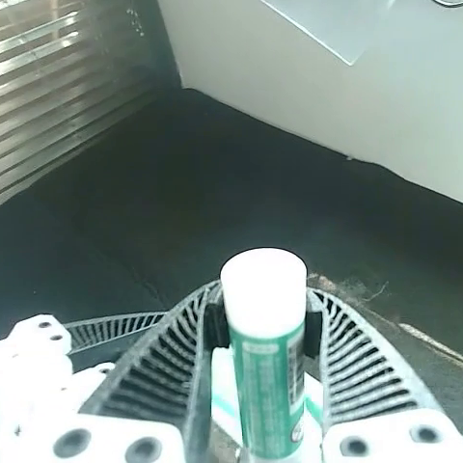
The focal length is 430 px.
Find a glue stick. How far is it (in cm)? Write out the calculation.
Position in the image: (262, 370)
Edge pixels: (233, 355), (302, 355)
Span in the image = 302 - 233 = 69 px
Real span ≈ 2.0 cm
Distance from the camera = focal length × real span / span in the image = 430 × 2.0 / 69 = 12.5 cm
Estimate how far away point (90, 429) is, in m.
0.077
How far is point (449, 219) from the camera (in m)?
0.517
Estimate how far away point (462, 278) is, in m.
0.464
